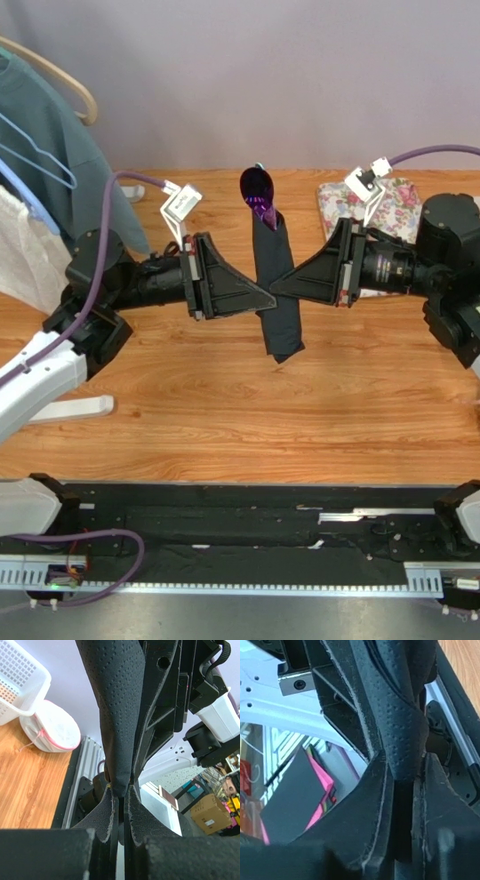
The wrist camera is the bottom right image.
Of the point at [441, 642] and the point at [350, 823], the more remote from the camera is the point at [441, 642].
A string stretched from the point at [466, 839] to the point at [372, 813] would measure 2.3 inches.
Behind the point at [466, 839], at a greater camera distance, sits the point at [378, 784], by 3.0 inches.
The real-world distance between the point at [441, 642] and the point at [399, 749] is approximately 27.0 inches.
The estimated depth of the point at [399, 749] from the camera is 4.6 inches.
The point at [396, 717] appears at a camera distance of 4.4 inches.
